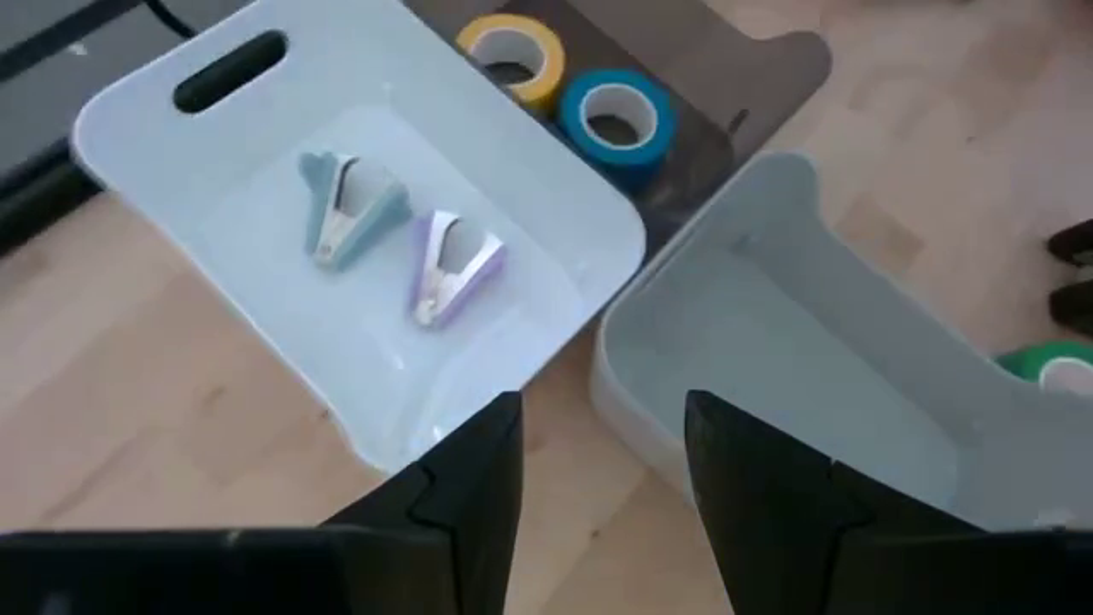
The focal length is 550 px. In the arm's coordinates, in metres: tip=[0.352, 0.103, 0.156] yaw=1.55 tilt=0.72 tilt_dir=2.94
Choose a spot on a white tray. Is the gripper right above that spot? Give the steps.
White tray: at (511, 154)
Going straight down, the gripper lands at: (521, 474)
Offset right in the picture ~ -0.012 m
Offset up in the picture ~ 0.139 m
Picture right, in the arm's axes = (cos(yaw), sin(yaw)) = (cos(1.55), sin(1.55)) = (0.021, 1.000)
Picture up, in the arm's axes = (-sin(yaw), cos(yaw)) = (-1.000, 0.021)
Move = offset right * picture right + offset up * picture up = -0.012 * (0.021, 1.000) + 0.139 * (-1.000, 0.021) = (-0.139, -0.009) m
Target = tip + move = (0.352, 0.103) + (-0.139, -0.009) = (0.213, 0.094) m
Length of the move = sqrt((-0.139)**2 + (-0.009)**2) = 0.139 m
Lined up (within 0.02 m)? 0.139 >= 0.02, so no
